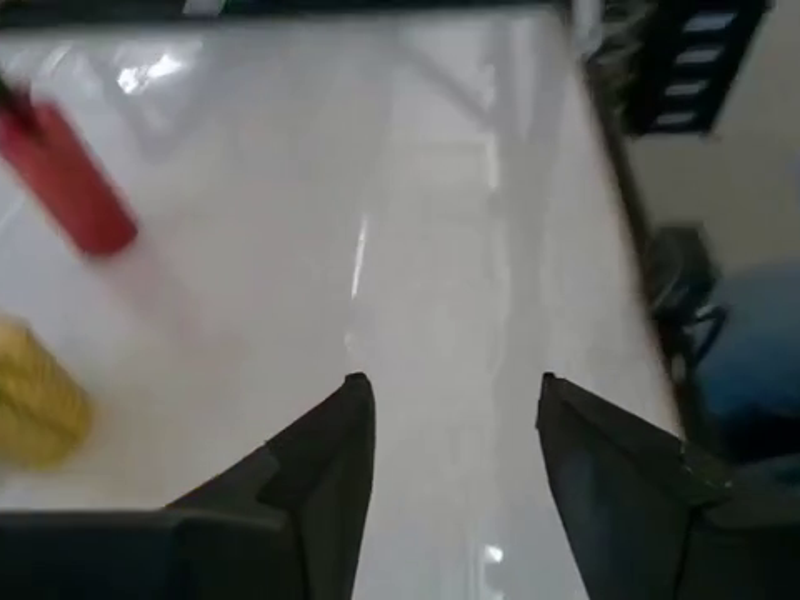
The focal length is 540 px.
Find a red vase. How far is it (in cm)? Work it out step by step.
Position in the image: (35, 142)
Edges: (35, 194), (88, 153)
Size in pixels = sqrt((88 - 35)**2 + (194 - 153)**2) = 67 px
True size ~ 4.8 cm
Distance from the camera = focal length * true size / size in pixels = 540 * 4.8 / 67 = 38.7 cm
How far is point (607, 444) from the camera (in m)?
0.076
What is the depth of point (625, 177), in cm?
44.2
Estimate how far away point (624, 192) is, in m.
0.432
